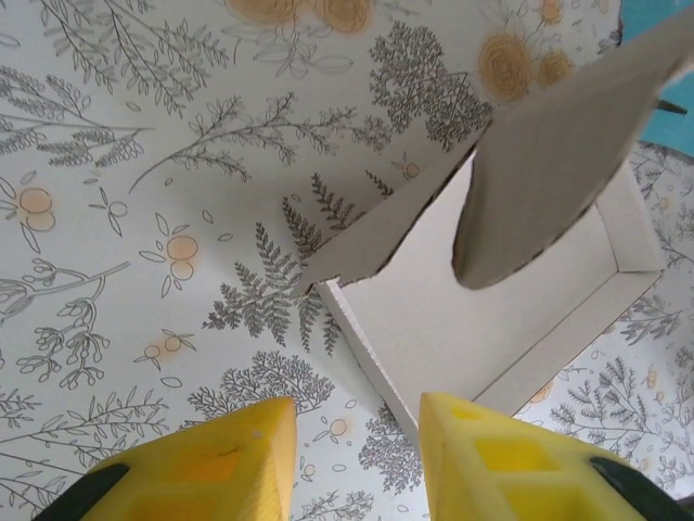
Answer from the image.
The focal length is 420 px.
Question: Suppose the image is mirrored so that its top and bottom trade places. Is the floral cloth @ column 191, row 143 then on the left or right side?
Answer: Left

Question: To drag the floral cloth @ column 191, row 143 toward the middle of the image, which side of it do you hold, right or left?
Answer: Right

